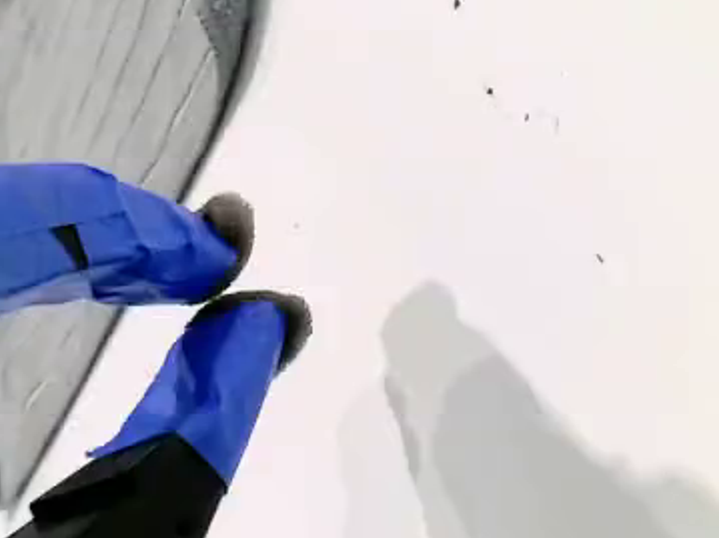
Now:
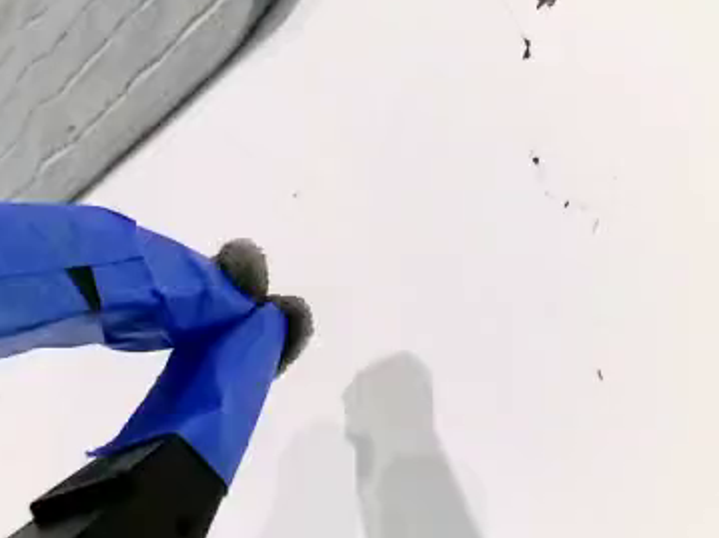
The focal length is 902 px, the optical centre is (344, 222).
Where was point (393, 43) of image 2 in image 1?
[343, 49]
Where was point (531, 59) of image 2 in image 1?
[461, 6]
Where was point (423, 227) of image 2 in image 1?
[410, 193]
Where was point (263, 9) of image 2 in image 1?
[230, 73]
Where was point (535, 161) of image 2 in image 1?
[489, 92]
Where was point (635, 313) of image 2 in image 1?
[611, 176]
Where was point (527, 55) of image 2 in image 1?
[457, 4]
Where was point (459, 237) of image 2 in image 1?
[443, 186]
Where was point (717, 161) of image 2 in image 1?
[640, 9]
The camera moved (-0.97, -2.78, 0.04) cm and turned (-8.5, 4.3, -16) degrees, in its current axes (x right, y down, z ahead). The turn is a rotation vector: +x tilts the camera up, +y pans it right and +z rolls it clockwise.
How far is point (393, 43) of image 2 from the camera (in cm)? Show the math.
Match in image 1: (343, 49)
Lens distortion: small
Corrected for the turn = (343, 49) rotated by (8.5, -4.3, 16) degrees = (343, -96)
Shift in y = -96 − 43 = -139 px
Pixels from centre = -96 − 222 = -318 px
Depth = (focal length × move down − pixels from centre × move ahead) ÷ shift = (902 × (-2.78) − (-318) × 0.04) ÷ (-139) = (-2507.56 − (-12.72)) ÷ (-139) = -2494.84 ÷ (-139) = 17.9 cm
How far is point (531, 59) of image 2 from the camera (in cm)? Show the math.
Match in image 1: (461, 6)
Lens distortion: small
Corrected for the turn = (461, 6) rotated by (8.5, -4.3, 16) degrees = (473, -104)
Shift in y = -104 − 59 = -163 px
Pixels from centre = -104 − 222 = -326 px
Depth = (focal length × move down − pixels from centre × move ahead) ÷ shift = (902 × (-2.78) − (-326) × 0.04) ÷ (-163) = (-2507.56 − (-13.04)) ÷ (-163) = -2494.52 ÷ (-163) = 15.3 cm
